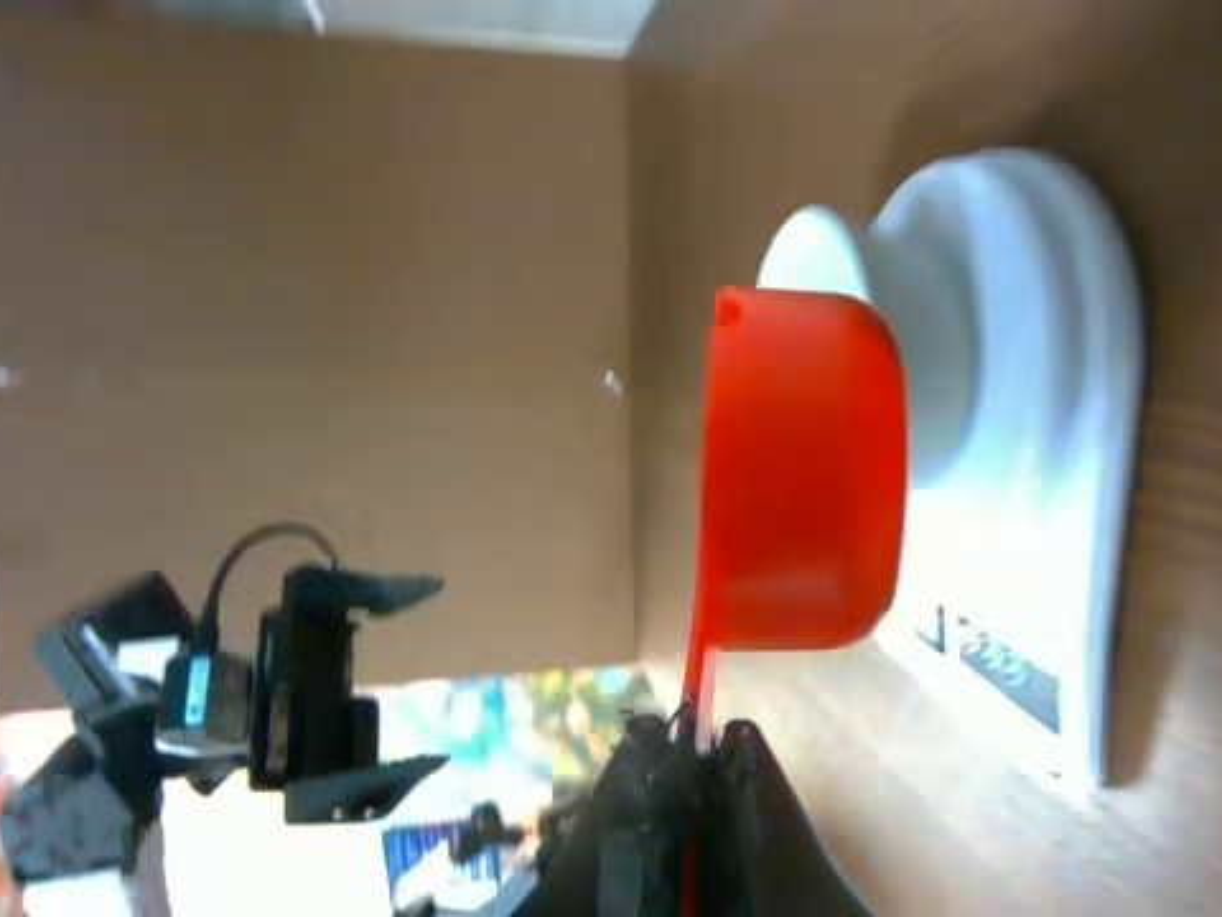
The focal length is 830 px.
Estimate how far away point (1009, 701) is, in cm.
31.1
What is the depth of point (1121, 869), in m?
0.28
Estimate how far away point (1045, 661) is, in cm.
28.6
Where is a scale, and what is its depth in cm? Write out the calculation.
Pixel: (989, 268)
Edge pixels: (913, 177), (1106, 760)
Span in the image = √((1106 − 913)² + (760 − 177)²) = 614 px
Real span ≈ 22.2 cm
Depth = focal length × real span ÷ span in the image = 830 × 22.2 ÷ 614 = 30.0 cm
